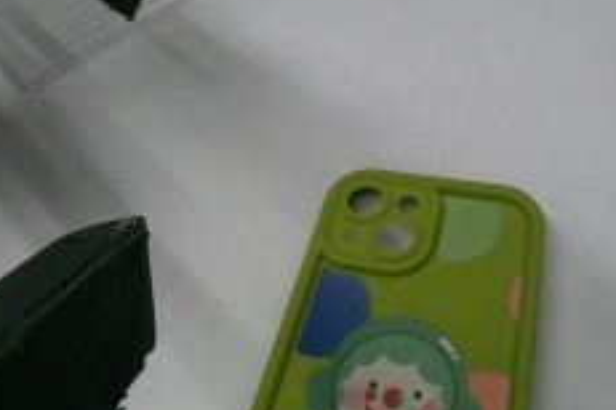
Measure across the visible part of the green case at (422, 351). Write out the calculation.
Actual size ≈ 7.5 cm
Opposite edges: (278, 338), (532, 361)
Size in pixels = √((532 − 278)² + (361 − 338)²) = 255 px
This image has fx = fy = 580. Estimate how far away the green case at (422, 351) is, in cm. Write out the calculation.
Distance = focal length × actual size ÷ size in pixels = 580 × 7.5 ÷ 255 = 17.1 cm
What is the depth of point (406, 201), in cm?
20.3
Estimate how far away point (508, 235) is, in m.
0.190
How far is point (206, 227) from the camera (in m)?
0.218
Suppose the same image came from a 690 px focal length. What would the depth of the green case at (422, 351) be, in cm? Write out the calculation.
Distance = focal length × actual size ÷ size in pixels = 690 × 7.5 ÷ 255 = 20.3 cm
